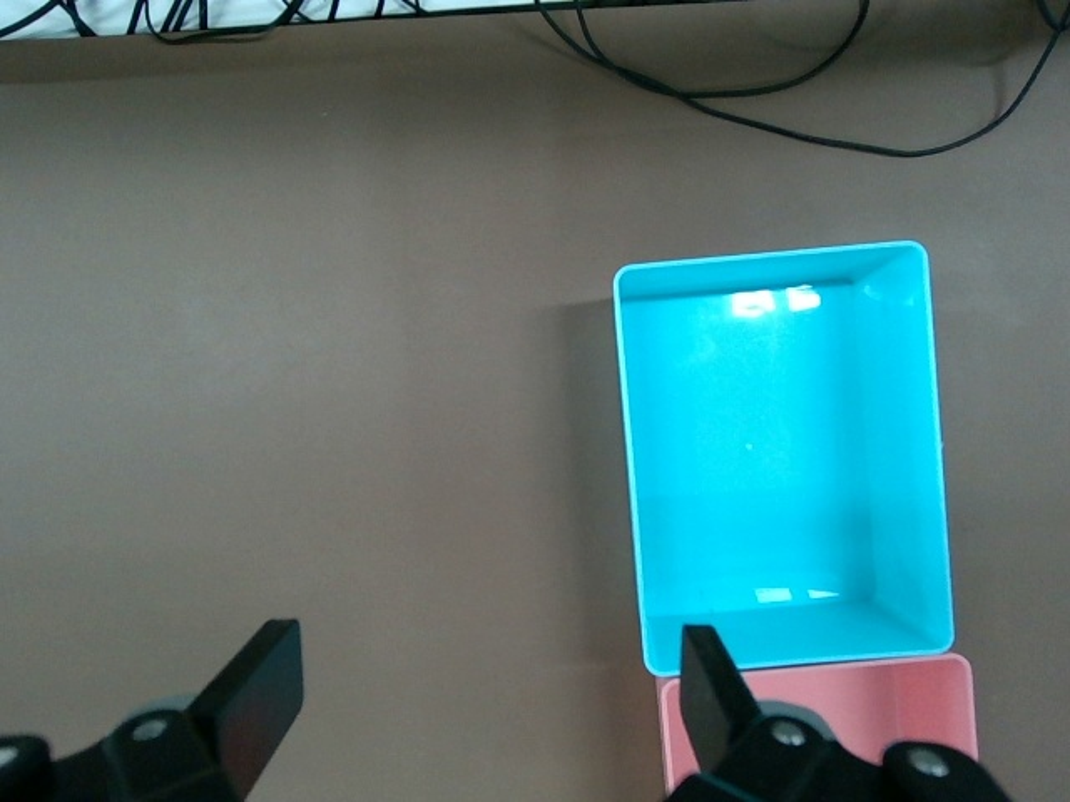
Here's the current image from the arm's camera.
Turning the picture 90 degrees anticlockwise into portrait, which half would hold the blue bin @ (x=778, y=371), the top or bottom?
Top
Suppose the pink bin @ (x=878, y=702) gets bumped rightward in the photo. Does that move it toward the centre?
No
